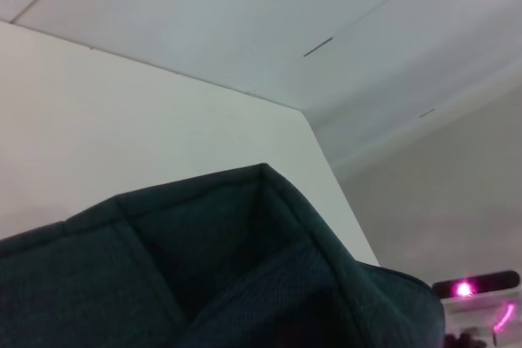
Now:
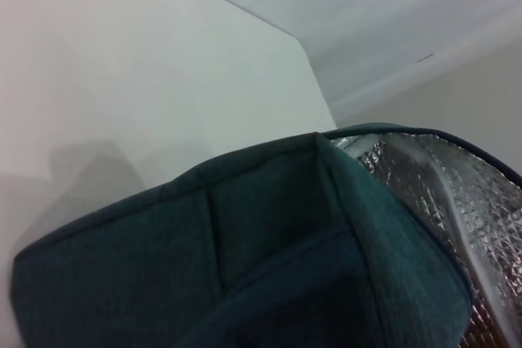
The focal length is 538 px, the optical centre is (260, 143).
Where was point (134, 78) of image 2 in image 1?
[156, 172]
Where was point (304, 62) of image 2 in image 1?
[309, 129]
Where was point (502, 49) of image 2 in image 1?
[501, 98]
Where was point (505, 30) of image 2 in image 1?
[500, 82]
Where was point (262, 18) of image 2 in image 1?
[266, 96]
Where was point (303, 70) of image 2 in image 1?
[307, 137]
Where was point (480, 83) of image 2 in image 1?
[484, 132]
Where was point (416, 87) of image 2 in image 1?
[422, 138]
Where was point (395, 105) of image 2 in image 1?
[404, 156]
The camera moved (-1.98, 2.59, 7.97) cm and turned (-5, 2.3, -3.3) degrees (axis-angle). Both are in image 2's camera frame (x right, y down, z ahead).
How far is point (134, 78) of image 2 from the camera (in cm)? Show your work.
Same point in image 1: (156, 172)
Lens distortion: small
Corrected for the turn = (156, 172) rotated by (5, -2.3, 3.3) degrees = (133, 118)
Parallax in y = 118 - 78 = 40 px
Pixels from centre = 118 - 143 = -25 px
Depth = (focal length * move down - pixels from centre * move ahead) / parallax = (538 * 2.59 - (-25) * 7.97) / 40 = (1393.42 - (-199.25)) / 40 = 1592.67 / 40 = 39.8 cm
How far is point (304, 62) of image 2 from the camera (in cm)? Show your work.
Same point in image 1: (309, 129)
Lens distortion: small
Corrected for the turn = (309, 129) rotated by (5, -2.3, 3.3) degrees = (290, 84)
Parallax in y = 84 - 62 = 22 px
Pixels from centre = 84 - 143 = -59 px
Depth = (focal length * move down - pixels from centre * move ahead) / parallax = (538 * 2.59 - (-59) * 7.97) / 22 = (1393.42 - (-470.23)) / 22 = 1863.65 / 22 = 84.7 cm
